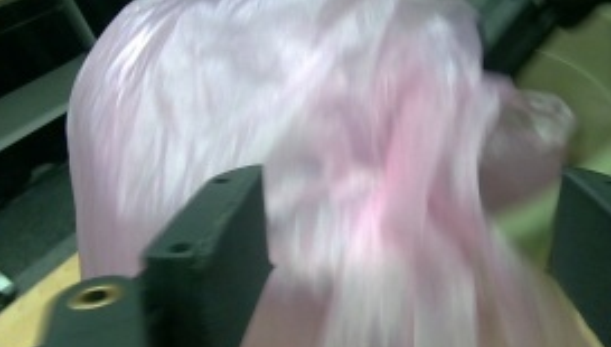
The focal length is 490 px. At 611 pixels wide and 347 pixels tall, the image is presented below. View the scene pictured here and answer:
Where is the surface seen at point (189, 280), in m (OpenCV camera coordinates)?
(-0.016, 0.015, 0.071)

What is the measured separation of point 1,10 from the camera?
179.4cm

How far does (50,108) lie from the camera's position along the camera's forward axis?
1924 millimetres

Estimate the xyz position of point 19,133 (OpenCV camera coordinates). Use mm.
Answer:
(-992, -137, 1852)

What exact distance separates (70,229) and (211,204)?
1.845m

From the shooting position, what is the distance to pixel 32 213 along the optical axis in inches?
74.83

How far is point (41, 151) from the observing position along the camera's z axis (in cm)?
210.1

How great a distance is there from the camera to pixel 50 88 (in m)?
1.938

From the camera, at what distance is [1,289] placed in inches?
59.93

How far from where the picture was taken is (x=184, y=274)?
0.071 m

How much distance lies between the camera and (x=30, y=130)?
6.170 ft

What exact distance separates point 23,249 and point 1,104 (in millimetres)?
516

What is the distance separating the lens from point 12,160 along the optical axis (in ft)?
6.646

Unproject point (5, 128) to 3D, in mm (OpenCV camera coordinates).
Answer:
(-1024, -151, 1832)
